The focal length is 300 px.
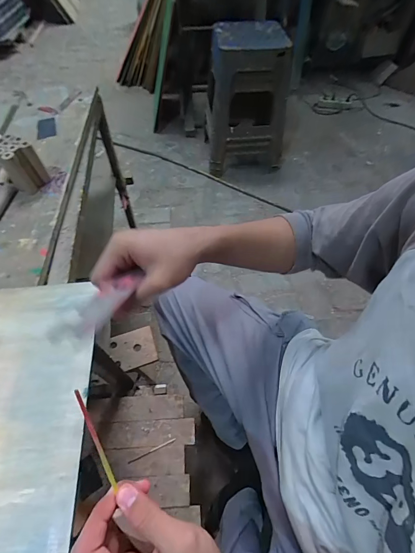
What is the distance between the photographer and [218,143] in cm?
145.2

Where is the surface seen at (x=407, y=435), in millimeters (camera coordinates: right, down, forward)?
(140, 112, 214)

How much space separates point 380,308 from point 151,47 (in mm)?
2066

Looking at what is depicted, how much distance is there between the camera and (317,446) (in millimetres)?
390

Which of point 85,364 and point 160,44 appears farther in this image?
point 160,44

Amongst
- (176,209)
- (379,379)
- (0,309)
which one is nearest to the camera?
(379,379)

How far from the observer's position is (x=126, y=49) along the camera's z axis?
2264 millimetres

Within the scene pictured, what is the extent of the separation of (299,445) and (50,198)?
0.56 m

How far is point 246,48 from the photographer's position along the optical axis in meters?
1.26

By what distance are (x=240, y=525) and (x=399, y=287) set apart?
622 mm

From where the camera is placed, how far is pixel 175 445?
0.63m

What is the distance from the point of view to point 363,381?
258 millimetres

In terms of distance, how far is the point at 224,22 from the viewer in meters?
1.21

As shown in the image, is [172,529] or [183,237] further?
[183,237]

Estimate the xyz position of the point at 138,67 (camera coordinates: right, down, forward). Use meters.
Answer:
(-0.483, -1.454, 2.119)

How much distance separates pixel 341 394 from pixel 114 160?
2.849ft

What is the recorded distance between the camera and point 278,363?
0.52m

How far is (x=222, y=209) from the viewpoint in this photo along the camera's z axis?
1.48 meters

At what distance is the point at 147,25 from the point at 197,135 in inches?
29.34

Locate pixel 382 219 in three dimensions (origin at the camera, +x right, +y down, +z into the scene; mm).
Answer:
(164, -53, 285)

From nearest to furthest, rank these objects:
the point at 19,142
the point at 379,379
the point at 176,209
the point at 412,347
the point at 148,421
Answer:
the point at 412,347, the point at 379,379, the point at 19,142, the point at 148,421, the point at 176,209

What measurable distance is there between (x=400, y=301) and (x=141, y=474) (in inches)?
23.58

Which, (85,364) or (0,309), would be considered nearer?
(85,364)
